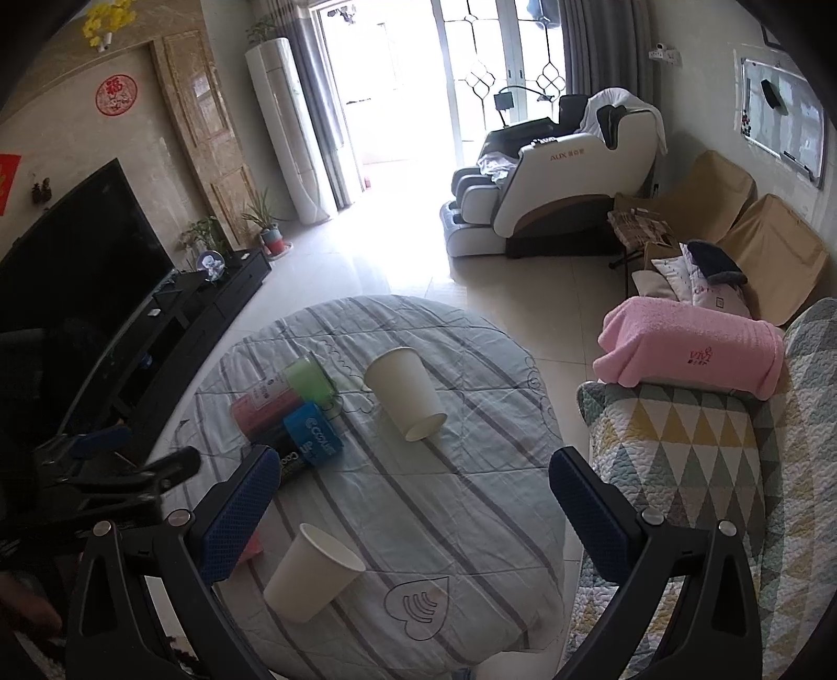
The physical length of the white paper cup at [396, 376] comes to roughly 102 mm.
The width of the white paper cup at [396, 376] is 58 mm.
